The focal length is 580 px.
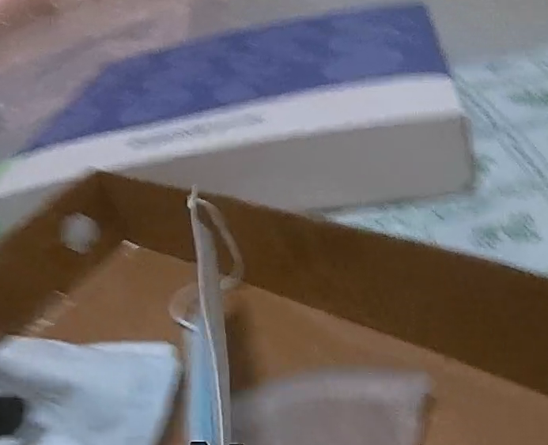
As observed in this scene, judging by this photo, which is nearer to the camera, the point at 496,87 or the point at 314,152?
the point at 314,152

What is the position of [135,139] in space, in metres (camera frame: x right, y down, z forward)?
(-0.100, -0.063, 0.425)

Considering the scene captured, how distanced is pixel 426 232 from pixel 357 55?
0.566 feet

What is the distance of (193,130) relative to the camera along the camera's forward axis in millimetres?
406

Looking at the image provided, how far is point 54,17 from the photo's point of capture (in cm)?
173.4

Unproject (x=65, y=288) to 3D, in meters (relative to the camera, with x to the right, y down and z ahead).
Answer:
(-0.141, 0.043, 0.382)

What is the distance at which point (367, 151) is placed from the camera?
0.357 meters

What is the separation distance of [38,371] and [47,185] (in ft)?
0.645

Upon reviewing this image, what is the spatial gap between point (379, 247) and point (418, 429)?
0.078m

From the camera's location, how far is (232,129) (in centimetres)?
39.1

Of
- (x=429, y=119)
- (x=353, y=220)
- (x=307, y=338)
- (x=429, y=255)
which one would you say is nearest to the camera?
(x=429, y=255)

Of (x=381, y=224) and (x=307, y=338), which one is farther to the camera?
(x=381, y=224)

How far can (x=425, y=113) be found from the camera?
34.2 centimetres

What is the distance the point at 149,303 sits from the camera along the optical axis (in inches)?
13.89

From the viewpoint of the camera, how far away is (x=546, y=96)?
448 millimetres

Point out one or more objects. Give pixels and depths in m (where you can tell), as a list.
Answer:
- beige cloth [336,427]: 0.230 m
- blue face mask [209,340]

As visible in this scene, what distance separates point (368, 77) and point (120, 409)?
0.277m

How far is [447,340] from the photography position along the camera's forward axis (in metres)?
0.254
